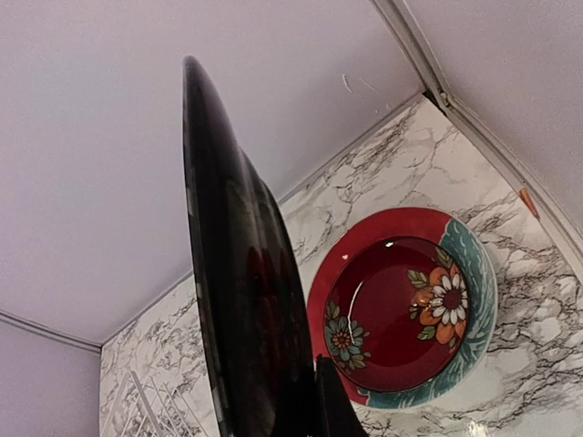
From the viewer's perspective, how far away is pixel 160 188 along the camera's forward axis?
1.601 feet

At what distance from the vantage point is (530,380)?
0.636ft

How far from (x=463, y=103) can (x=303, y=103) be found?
0.237m

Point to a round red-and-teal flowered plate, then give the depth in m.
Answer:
(401, 309), 0.290 m

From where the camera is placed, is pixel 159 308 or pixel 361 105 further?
pixel 159 308

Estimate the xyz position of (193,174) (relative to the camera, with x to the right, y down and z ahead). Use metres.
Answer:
(-0.019, -0.009, 0.065)

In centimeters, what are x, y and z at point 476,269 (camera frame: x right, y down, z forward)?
(17.9, 4.9, 25.1)

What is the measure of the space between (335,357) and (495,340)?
0.539 feet

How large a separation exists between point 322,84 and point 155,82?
225 mm

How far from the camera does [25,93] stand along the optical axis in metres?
0.306

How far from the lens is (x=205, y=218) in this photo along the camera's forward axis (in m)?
0.063

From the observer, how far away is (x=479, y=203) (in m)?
0.304

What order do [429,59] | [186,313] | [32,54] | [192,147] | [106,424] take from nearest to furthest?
1. [192,147]
2. [32,54]
3. [429,59]
4. [186,313]
5. [106,424]

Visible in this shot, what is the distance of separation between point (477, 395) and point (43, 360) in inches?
43.62

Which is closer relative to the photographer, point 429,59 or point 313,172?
point 429,59

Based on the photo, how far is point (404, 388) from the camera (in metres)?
0.247

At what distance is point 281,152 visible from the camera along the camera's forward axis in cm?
48.1

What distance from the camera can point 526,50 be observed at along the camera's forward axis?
0.170 m
